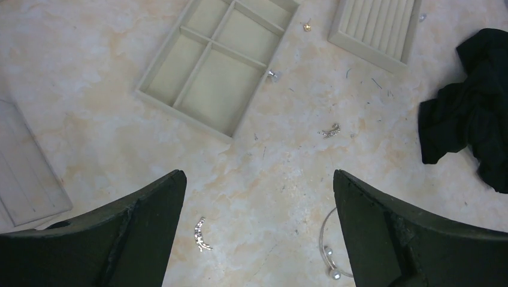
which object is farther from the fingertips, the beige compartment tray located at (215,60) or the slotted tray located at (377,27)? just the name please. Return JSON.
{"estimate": "slotted tray"}
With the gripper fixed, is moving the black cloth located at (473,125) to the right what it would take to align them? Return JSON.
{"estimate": false}
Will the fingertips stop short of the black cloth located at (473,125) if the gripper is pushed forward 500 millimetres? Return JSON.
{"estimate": false}
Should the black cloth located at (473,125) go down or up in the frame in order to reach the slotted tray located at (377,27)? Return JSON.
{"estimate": "up"}
